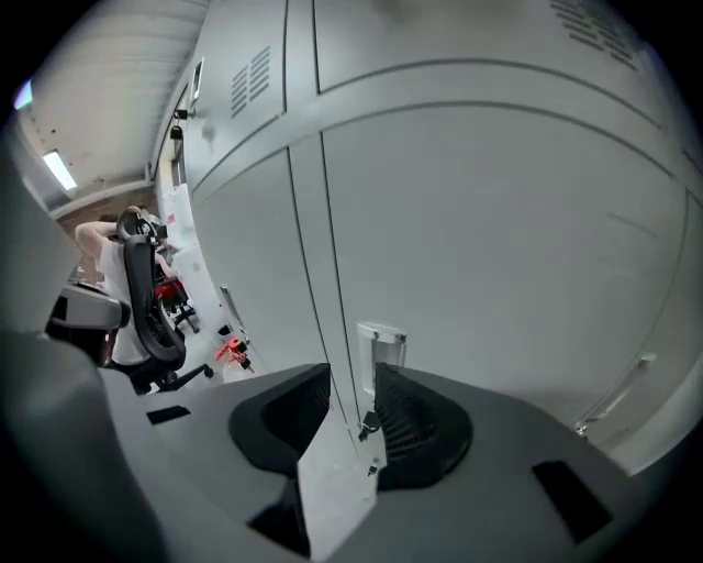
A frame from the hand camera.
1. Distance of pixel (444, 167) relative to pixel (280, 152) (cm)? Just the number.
11.6
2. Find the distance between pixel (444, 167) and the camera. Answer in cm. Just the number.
6.8
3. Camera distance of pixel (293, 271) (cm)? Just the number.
14.6
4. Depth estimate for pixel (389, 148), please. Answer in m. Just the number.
0.075
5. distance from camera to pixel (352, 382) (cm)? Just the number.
18.0
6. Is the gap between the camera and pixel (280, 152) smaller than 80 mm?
nope
